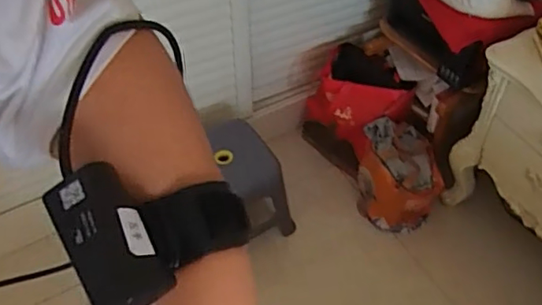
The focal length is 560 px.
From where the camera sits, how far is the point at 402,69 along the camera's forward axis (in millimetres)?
1695

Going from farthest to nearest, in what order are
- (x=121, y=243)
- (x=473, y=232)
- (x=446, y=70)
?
(x=473, y=232)
(x=446, y=70)
(x=121, y=243)

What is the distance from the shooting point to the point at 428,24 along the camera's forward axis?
1538mm

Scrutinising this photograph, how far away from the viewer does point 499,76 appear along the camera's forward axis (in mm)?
1374

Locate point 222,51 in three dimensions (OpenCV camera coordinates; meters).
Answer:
(-0.134, -0.287, 1.607)

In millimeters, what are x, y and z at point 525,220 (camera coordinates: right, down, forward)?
(696, 188, 1483)

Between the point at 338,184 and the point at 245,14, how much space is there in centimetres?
61.8

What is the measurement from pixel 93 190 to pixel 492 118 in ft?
4.459

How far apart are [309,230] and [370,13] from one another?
2.417ft

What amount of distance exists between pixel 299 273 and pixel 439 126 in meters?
0.618

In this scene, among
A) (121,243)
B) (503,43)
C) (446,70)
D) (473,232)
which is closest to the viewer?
(121,243)

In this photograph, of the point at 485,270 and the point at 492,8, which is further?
the point at 485,270

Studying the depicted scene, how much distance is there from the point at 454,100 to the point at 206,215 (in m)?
1.393

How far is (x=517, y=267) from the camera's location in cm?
162.5

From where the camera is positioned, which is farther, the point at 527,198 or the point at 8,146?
the point at 527,198

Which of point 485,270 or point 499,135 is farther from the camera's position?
point 485,270

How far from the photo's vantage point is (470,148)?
1.560 meters

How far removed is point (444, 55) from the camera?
1.520 m

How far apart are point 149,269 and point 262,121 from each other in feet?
5.238

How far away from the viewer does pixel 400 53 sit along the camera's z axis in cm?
170.1

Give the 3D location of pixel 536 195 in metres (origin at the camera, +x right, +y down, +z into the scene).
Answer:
(0.681, 0.112, 1.380)

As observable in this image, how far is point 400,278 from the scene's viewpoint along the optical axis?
1692 mm

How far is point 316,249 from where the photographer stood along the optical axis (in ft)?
5.882
